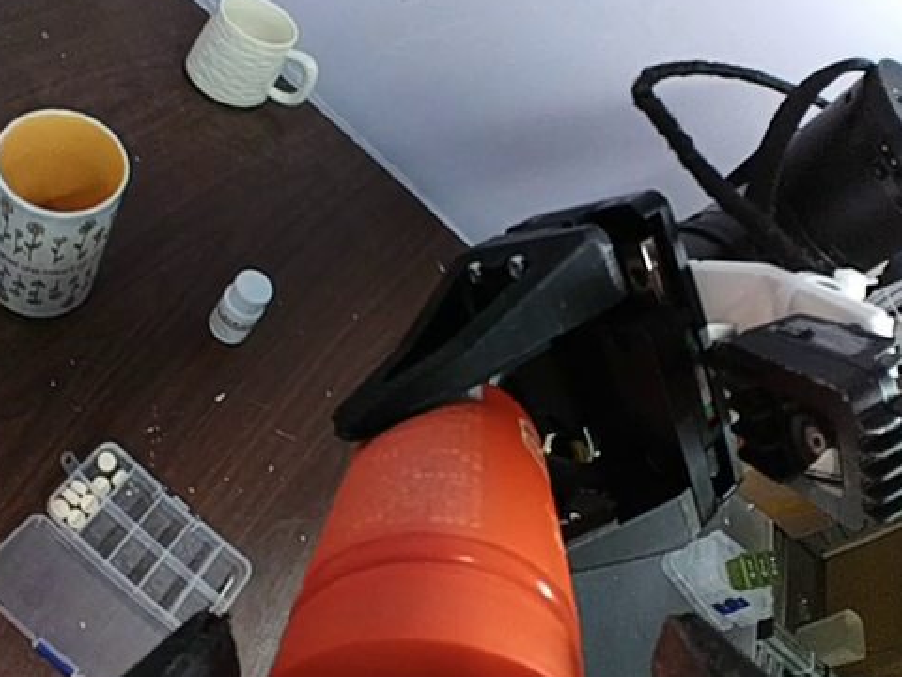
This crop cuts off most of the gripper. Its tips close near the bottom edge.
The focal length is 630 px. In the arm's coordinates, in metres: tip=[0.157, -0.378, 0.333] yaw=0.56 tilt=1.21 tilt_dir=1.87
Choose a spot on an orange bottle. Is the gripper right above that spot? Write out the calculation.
Orange bottle: at (431, 645)
Spot straight below the gripper: (448, 653)
Gap right in the image: about -0.015 m
Gap up in the image: about -0.003 m
Image right, in the arm's axes = (cos(yaw), sin(yaw)) = (cos(0.56), sin(0.56)) = (0.847, 0.531)
Image up, in the arm's axes = (-sin(yaw), cos(yaw)) = (-0.531, 0.847)
Move = gap right * image right + gap up * image up = -0.015 * (0.847, 0.531) + (-0.003) * (-0.531, 0.847) = (-0.011, -0.011) m
New position = tip + move = (0.157, -0.378) + (-0.011, -0.011) = (0.146, -0.389) m
Distance to move = sqrt((-0.011)^2 + (-0.011)^2) = 0.016 m
Lined up (within 0.02 m)? 0.016 < 0.02, so yes
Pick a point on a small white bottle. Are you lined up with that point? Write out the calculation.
Small white bottle: at (247, 298)
Spot straight below the gripper: (448, 653)
Gap right in the image: about 0.004 m
Gap up in the image: about 0.275 m
Image right, in the arm's axes = (cos(yaw), sin(yaw)) = (cos(0.56), sin(0.56)) = (0.847, 0.531)
Image up, in the arm's axes = (-sin(yaw), cos(yaw)) = (-0.531, 0.847)
Move = gap right * image right + gap up * image up = 0.004 * (0.847, 0.531) + 0.275 * (-0.531, 0.847) = (-0.143, 0.235) m
New position = tip + move = (0.157, -0.378) + (-0.143, 0.235) = (0.014, -0.143) m
Distance to move = sqrt((-0.143)^2 + 0.235^2) = 0.275 m
Lined up (within 0.02 m)? 0.275 >= 0.02, so no
